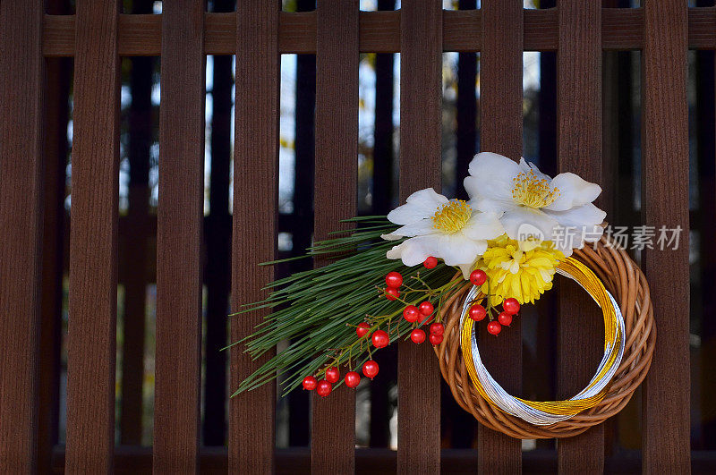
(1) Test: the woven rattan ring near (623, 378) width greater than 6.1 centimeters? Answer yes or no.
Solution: Yes
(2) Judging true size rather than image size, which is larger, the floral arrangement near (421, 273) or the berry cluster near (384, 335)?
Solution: floral arrangement
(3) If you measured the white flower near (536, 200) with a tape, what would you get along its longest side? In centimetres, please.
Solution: 9.5
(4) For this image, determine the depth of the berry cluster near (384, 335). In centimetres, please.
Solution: 57.7
